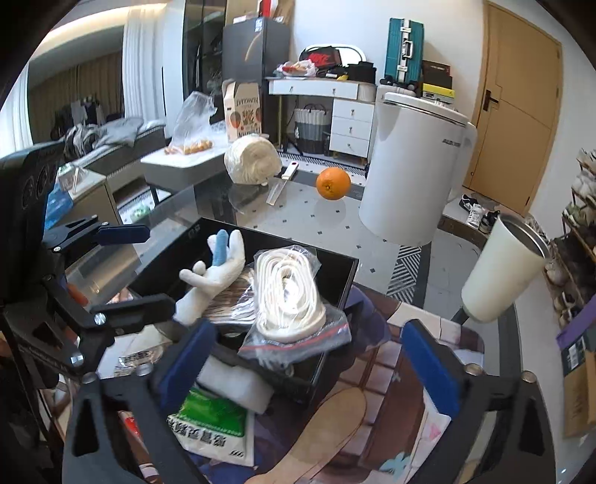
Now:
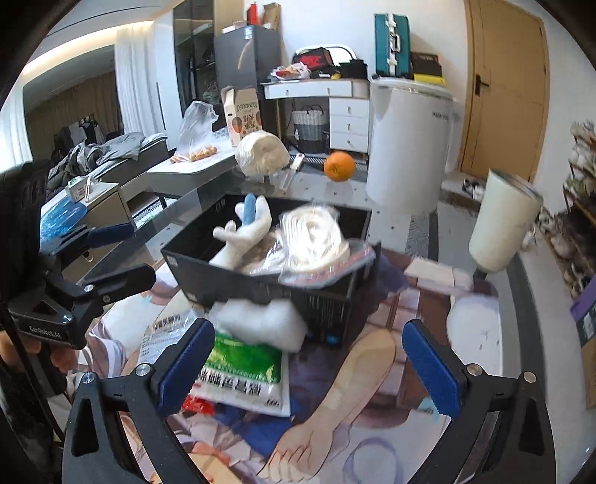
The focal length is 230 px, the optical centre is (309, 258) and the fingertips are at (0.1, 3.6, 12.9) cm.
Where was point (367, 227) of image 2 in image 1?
[351, 280]
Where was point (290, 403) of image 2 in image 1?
[254, 455]
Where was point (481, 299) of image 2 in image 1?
[466, 353]
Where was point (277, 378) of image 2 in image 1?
[241, 432]
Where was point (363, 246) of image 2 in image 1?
[340, 318]
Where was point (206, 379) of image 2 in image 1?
[173, 428]
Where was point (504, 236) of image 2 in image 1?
[502, 292]
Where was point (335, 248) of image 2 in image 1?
[309, 316]
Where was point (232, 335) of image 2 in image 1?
[199, 386]
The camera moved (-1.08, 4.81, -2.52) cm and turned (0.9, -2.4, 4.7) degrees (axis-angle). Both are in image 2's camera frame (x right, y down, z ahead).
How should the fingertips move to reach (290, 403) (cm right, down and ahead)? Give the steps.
Same point in image 1: (254, 455)
Lens distortion: too large to triangulate
Depth ~ 15.2 cm
Right of the camera ~ -1.4 cm
Down from the camera ~ 11.3 cm
From the fingertips = (right, down, depth) - fingertips = (-1.4, 11.3, 15.2) - (0.1, 3.6, 12.9) = (-1.5, 7.7, 2.3) cm
Between the fingers? no
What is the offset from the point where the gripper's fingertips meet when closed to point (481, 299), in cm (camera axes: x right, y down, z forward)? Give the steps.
Same point in image 1: (466, 353)
Lens distortion: too large to triangulate
Depth ~ 21.5 cm
Right of the camera ~ 20.7 cm
Down from the camera ~ 5.0 cm
From the fingertips = (right, down, depth) - fingertips = (20.7, 5.0, 21.5) - (0.1, 3.6, 12.9) = (20.6, 1.4, 8.6) cm
Between the fingers? no
